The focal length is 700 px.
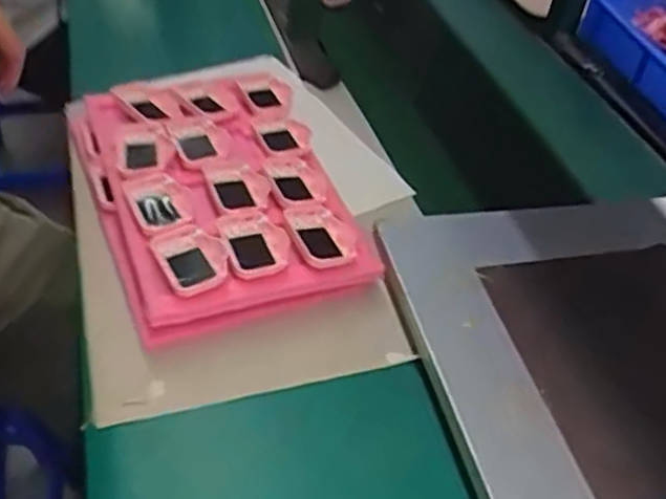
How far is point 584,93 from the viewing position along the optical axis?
106.4cm

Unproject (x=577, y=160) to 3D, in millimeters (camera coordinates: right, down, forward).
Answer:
(351, -127, 1010)

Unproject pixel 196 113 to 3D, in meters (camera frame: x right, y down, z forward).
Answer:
(-0.157, -0.157, 0.812)

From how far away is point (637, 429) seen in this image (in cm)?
64.6

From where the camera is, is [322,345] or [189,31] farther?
[189,31]

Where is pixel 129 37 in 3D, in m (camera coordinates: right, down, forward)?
(-0.334, -0.348, 1.154)

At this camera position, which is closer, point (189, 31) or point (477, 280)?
point (477, 280)

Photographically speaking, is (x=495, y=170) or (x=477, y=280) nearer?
(x=477, y=280)

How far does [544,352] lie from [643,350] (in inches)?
3.55

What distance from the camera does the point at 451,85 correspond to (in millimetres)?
1238

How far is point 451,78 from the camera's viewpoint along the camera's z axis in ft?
4.059

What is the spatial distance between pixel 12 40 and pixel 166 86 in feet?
0.606

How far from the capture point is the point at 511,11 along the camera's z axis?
1286 mm

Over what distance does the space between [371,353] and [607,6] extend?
70.9 centimetres

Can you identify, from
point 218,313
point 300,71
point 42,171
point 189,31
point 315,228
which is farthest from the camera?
point 42,171

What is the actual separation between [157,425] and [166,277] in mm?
133

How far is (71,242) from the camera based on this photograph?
0.733 meters

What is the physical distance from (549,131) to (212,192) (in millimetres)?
558

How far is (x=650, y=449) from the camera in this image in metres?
0.631

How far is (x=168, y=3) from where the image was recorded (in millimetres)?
1184

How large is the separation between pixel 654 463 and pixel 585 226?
1.121 ft

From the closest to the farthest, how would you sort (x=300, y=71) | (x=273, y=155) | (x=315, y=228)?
1. (x=315, y=228)
2. (x=273, y=155)
3. (x=300, y=71)

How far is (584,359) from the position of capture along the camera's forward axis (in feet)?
2.251
